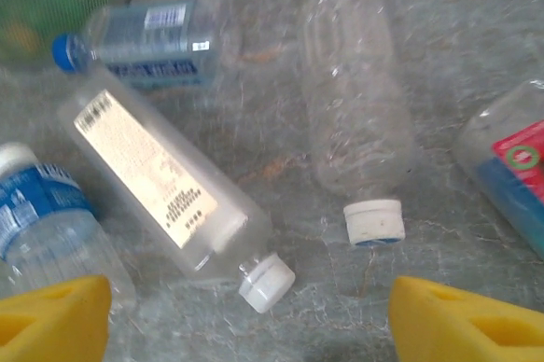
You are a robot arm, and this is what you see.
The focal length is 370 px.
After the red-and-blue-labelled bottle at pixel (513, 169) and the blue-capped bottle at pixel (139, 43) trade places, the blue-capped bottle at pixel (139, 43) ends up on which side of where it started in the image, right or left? right
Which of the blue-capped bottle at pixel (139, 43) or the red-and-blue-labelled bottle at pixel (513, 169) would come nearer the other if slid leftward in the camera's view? the red-and-blue-labelled bottle
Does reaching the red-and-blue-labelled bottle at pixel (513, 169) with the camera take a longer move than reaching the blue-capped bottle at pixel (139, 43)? no
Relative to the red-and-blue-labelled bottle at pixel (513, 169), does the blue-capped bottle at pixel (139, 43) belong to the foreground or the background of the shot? the background
